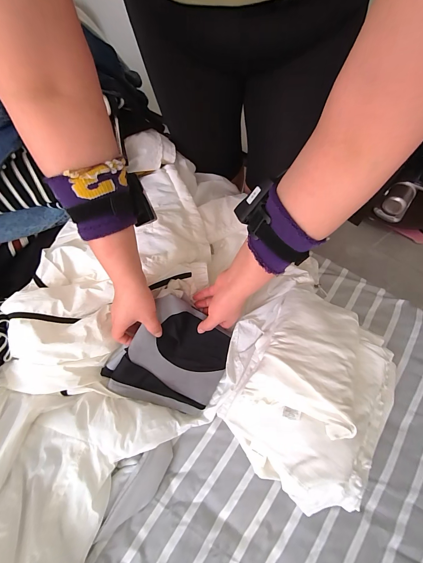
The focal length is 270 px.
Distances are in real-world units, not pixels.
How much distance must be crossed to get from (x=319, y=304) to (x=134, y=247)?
1.053 feet

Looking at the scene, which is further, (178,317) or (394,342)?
(394,342)

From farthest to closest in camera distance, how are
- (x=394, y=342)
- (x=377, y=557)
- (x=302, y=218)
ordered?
(x=394, y=342)
(x=377, y=557)
(x=302, y=218)

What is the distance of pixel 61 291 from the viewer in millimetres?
470

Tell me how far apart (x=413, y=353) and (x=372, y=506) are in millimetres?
274

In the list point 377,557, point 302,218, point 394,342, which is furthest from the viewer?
point 394,342

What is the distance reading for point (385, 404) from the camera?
0.43 metres

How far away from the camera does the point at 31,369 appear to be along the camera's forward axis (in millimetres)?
423

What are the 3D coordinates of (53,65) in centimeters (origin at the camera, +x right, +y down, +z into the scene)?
(-14.1, -19.3, 24.7)

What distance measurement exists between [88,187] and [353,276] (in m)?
0.56

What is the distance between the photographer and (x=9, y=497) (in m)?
0.36

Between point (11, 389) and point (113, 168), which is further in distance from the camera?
point (11, 389)

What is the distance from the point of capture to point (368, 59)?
197mm

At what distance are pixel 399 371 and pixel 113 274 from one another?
0.52 m

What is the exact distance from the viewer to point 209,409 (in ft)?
1.52

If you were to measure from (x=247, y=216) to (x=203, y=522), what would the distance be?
466 millimetres

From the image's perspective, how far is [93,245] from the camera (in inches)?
13.71

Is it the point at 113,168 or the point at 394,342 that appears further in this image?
the point at 394,342

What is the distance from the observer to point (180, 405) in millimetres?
460

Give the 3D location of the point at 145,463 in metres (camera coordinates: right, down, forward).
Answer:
(-0.102, 0.284, 0.415)

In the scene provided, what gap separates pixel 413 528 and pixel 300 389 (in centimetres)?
27.3

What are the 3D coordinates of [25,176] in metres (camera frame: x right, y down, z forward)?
(-0.319, -0.180, 0.472)

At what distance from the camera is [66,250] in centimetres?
48.4
